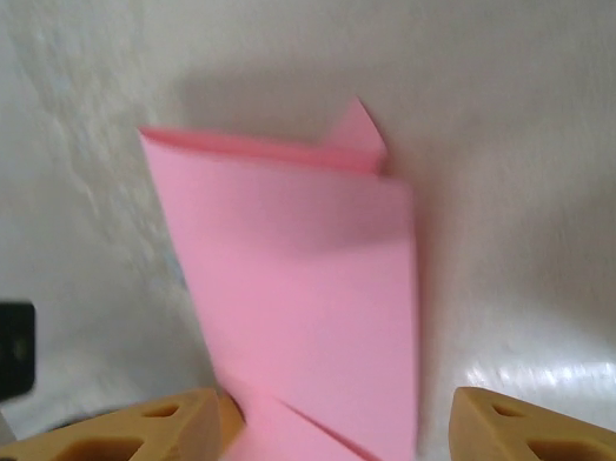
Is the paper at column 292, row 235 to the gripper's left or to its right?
In the photo, the paper at column 292, row 235 is found to the left of the gripper.

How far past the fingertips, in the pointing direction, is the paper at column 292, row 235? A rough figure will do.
Ignoring sideways offset, the paper at column 292, row 235 is ahead of the fingertips along the gripper's axis by 5 cm.

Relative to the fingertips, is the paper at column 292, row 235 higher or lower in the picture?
In the picture, the paper at column 292, row 235 appears higher than the fingertips.

